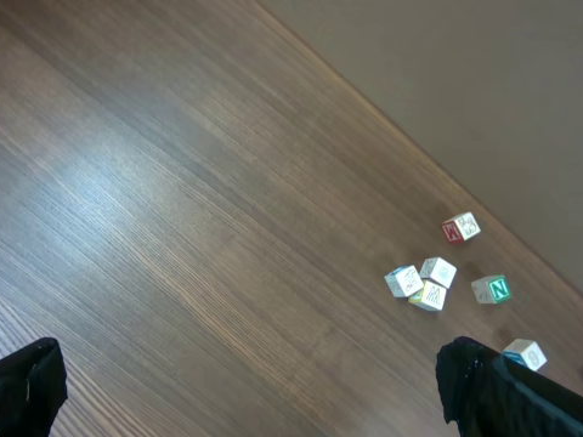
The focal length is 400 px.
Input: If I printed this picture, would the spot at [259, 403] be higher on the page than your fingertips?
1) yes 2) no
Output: 2
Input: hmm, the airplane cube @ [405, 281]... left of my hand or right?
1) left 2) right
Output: 2
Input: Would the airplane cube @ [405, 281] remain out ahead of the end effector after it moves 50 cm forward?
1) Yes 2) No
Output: 2
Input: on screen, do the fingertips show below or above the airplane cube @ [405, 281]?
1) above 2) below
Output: 2
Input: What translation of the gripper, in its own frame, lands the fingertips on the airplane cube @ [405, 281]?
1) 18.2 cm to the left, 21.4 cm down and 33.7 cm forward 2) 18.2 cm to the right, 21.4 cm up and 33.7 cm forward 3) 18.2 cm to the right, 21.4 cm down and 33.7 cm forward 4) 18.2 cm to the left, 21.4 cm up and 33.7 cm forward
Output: 3
